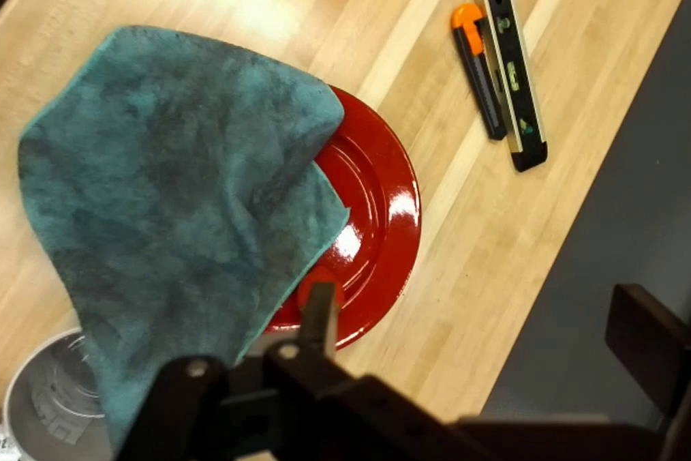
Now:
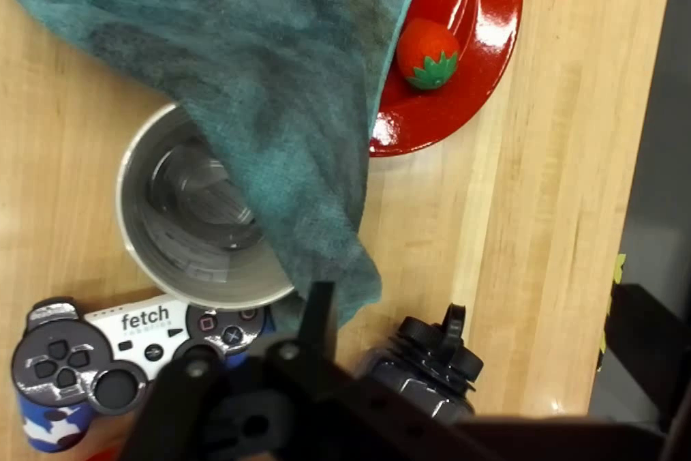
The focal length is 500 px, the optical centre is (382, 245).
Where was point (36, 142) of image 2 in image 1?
out of view
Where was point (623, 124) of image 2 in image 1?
[476, 378]
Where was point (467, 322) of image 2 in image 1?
out of view
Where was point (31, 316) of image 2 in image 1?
out of view
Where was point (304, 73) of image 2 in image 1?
[194, 316]
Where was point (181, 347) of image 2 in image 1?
out of view
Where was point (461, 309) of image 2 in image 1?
out of view
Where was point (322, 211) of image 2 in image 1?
hidden
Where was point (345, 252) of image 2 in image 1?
out of view
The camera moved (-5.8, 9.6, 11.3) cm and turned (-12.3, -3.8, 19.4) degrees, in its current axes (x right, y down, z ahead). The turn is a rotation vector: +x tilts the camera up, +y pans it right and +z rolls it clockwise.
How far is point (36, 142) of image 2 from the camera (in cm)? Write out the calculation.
In image 1: out of view, so can't triangulate
Depth ≈ 28.9 cm
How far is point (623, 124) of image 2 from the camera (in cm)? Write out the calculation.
In image 1: (476, 378)
Lens distortion: small
With the camera's turn undone = (476, 378) rotated by (12.3, 3.8, -19.4) degrees = (528, 227)
Parallax in y = 227 - 124 = 103 px
Pixels from centre = 227 - 245 = -18 px
Depth = (focal length · move down - pixels from centre · move ahead) / parallax = (500 · 9.6 - (-18) · 11.3) / 103 = (4800 - (-203.4)) / 103 = 5003.4 / 103 = 48.6 cm
